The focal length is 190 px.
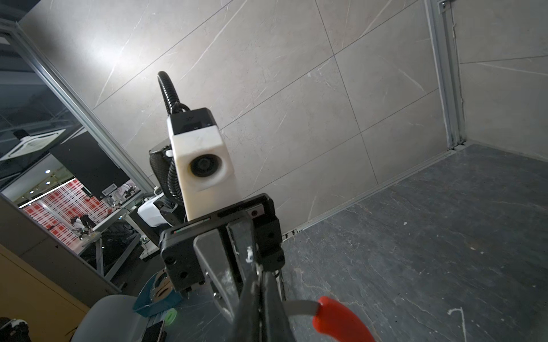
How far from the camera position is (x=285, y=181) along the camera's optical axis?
724 mm

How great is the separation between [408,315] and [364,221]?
0.822ft

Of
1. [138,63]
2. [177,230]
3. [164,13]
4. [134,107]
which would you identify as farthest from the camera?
[134,107]

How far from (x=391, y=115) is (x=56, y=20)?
3.355ft

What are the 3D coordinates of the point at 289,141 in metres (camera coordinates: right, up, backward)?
(0.095, 0.097, -0.668)

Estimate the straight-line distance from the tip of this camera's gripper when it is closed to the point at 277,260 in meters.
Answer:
0.10

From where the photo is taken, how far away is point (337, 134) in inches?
26.17

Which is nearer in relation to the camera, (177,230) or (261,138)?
(177,230)

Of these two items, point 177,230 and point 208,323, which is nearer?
point 177,230

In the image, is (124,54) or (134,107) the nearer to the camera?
(124,54)

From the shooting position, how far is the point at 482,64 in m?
0.51

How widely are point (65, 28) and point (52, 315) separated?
7.748ft

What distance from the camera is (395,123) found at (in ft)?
2.16

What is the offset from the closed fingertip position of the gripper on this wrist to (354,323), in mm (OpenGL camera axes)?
(55, -33, -18)

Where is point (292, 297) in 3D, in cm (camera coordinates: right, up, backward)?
(8.3, -32.5, -52.5)

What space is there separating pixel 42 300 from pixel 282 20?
8.957 feet

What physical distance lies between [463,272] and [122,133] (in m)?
0.95

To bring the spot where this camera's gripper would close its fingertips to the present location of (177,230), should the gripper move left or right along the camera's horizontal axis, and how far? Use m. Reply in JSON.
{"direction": "left", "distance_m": 0.068}

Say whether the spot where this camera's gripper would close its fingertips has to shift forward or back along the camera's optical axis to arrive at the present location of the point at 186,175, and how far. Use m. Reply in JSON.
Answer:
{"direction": "forward", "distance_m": 0.022}

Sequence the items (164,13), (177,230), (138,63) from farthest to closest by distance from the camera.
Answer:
(138,63)
(164,13)
(177,230)

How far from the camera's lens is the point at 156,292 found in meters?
0.82

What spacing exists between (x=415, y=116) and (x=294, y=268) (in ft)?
2.05

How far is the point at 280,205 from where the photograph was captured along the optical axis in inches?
29.93

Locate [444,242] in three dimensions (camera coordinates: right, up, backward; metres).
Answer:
(0.415, -0.152, -0.435)

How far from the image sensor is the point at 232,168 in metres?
0.12

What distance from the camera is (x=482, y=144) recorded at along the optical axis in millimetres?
588

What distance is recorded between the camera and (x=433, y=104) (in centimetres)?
63.8
